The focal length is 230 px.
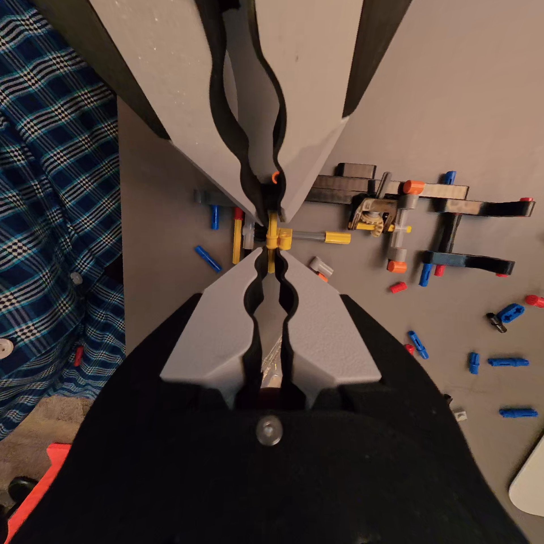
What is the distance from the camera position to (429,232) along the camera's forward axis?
153 millimetres

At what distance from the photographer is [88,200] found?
179 mm

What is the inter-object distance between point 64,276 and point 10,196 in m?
0.053

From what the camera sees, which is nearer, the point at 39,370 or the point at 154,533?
the point at 154,533

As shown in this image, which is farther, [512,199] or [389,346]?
[512,199]

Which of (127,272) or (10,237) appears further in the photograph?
(127,272)

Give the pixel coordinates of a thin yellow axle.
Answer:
(271, 263)

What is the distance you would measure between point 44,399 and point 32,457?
49.0cm

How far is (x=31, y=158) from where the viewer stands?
0.157 m

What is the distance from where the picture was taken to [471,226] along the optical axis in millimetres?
150

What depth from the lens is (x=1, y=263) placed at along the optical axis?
11.7cm

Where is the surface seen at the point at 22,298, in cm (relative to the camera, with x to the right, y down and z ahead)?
(-13.2, 1.4, 12.0)

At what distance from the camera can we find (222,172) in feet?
0.303

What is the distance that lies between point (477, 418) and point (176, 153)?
1.015 ft

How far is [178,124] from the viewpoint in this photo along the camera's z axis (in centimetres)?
7.6

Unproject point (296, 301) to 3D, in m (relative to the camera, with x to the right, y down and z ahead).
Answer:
(0.010, 0.012, 0.091)

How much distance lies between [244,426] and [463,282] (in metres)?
0.180

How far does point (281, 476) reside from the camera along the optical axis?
4.3 centimetres
